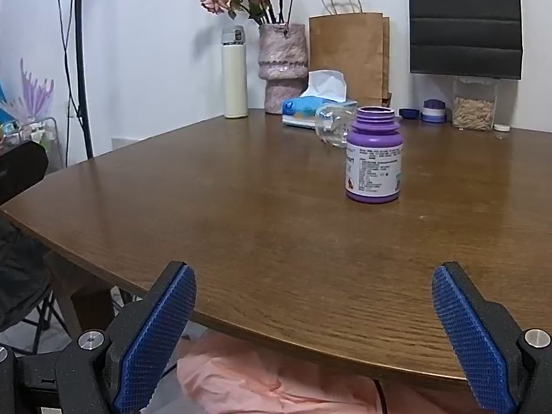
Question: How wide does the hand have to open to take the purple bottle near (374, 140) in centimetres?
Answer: 5.9cm

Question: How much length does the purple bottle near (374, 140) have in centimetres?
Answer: 10.5cm

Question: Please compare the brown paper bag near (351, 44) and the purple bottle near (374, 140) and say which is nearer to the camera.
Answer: the purple bottle

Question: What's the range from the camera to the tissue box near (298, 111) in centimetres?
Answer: 78.0cm

